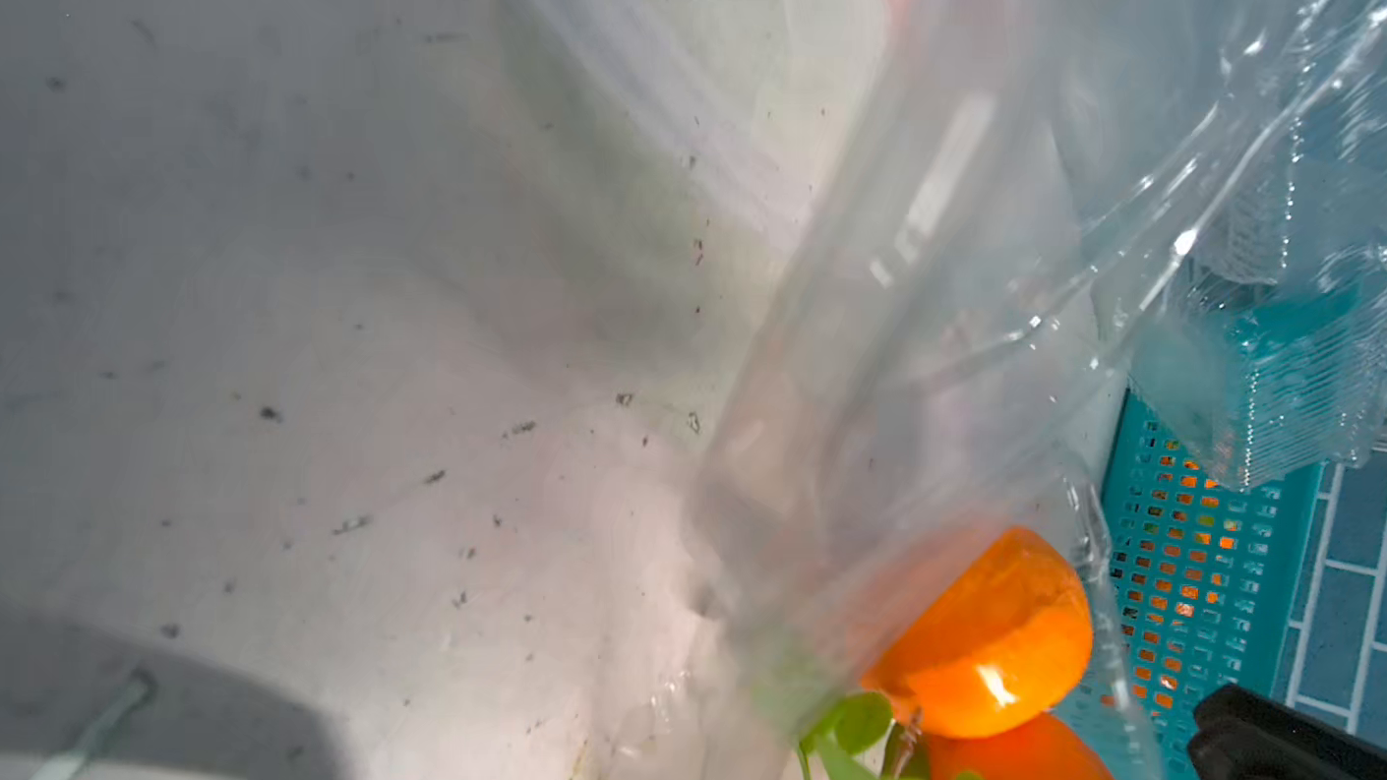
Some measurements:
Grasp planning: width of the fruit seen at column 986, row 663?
0.036 meters

